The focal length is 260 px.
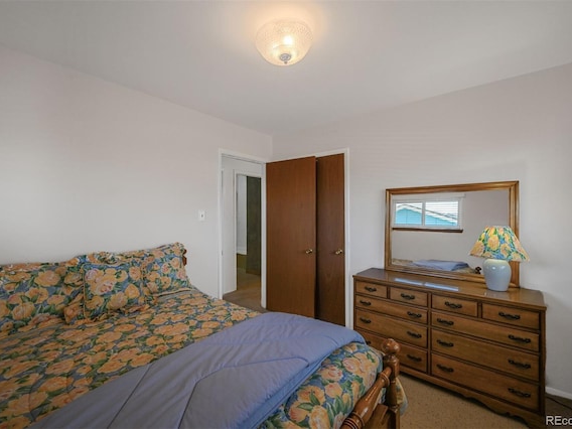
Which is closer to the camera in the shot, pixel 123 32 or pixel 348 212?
pixel 123 32

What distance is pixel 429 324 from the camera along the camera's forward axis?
197cm

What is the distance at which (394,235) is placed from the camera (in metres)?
2.55

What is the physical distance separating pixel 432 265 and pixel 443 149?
1069 mm

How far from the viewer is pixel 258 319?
1435 mm

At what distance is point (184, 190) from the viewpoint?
2665 millimetres

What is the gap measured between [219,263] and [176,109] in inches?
66.8

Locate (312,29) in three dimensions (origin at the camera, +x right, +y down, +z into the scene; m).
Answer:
(0.16, -1.09, 1.51)

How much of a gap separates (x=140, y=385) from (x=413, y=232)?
2383mm

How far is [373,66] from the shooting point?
6.20ft

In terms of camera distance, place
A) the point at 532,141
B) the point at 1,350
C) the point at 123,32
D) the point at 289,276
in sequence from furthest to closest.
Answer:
1. the point at 289,276
2. the point at 532,141
3. the point at 123,32
4. the point at 1,350

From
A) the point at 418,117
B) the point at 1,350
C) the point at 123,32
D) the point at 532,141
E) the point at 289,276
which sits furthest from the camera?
the point at 289,276

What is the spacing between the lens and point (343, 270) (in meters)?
2.91

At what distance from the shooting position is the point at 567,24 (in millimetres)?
1453

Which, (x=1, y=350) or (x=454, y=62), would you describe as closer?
(x=1, y=350)

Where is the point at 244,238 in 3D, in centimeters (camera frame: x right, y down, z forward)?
(-89, 51, 553)

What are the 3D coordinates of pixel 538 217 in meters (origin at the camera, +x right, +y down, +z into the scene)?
(1.92, 0.02, 1.91)

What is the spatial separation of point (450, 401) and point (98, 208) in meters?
3.06

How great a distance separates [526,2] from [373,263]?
216cm

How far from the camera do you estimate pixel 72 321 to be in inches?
60.2

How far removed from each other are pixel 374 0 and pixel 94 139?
2.19 meters

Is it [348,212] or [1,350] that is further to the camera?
[348,212]

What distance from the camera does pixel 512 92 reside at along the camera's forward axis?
2.01 metres
